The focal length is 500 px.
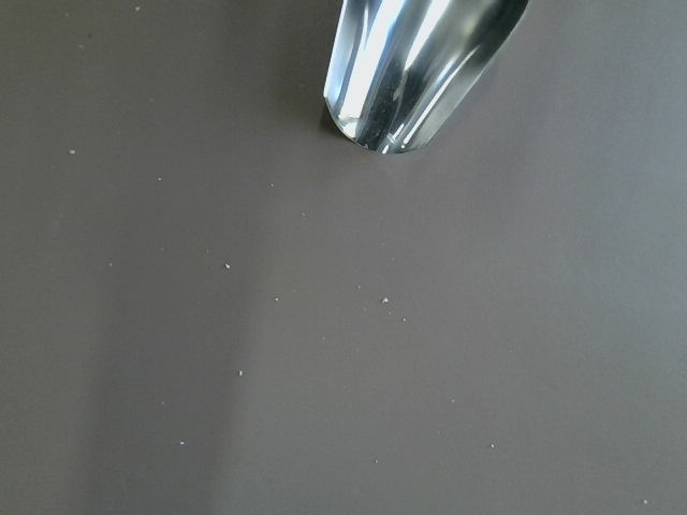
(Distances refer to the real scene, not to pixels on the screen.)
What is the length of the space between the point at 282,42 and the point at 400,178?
11.1 centimetres

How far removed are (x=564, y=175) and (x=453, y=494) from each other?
0.219 metres

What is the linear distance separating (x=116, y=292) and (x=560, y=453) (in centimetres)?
30.5

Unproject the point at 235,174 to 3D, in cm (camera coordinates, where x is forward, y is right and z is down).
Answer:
(30.9, -6.8, -5.1)

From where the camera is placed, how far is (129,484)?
0.319 m

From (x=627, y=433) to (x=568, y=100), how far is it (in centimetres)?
22.1

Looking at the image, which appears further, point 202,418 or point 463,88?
point 202,418

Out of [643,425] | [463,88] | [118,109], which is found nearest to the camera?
[463,88]

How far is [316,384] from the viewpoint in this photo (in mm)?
319

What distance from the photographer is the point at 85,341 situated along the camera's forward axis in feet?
1.025

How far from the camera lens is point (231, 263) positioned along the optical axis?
1.024 ft

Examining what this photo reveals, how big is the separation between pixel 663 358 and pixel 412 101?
0.234m

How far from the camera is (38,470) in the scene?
317 mm

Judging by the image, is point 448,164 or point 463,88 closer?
point 463,88

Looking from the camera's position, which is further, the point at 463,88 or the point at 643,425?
the point at 643,425

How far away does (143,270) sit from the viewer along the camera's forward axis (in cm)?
31.1

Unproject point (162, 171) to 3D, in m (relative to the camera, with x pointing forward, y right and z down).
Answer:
(0.307, -0.113, -0.053)

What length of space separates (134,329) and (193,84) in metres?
0.157

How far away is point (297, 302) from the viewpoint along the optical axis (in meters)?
0.315

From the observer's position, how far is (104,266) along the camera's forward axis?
1.017 ft

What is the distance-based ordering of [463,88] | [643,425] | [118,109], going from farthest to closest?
[643,425]
[118,109]
[463,88]

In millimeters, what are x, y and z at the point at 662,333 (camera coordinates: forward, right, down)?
(323, 207, 50)

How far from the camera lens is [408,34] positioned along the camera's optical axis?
0.284 m
